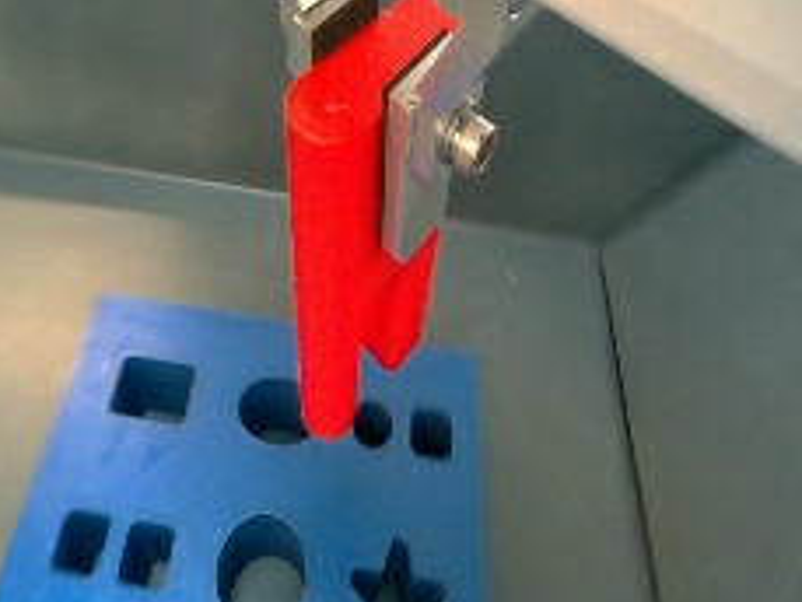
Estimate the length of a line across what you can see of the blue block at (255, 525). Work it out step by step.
Actual size ≈ 22.8 cm
Opposite edges: (19, 525), (481, 525)
Apparent size = 481 − 19 = 462 px
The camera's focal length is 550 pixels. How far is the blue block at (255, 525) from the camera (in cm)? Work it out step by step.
Depth = focal length × actual size ÷ apparent size = 550 × 22.8 ÷ 462 = 27.1 cm
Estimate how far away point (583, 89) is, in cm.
37.5
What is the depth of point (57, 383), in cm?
35.3
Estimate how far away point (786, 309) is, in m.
0.306
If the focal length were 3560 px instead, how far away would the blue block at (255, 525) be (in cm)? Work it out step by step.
Depth = focal length × actual size ÷ apparent size = 3560 × 22.8 ÷ 462 = 175.7 cm
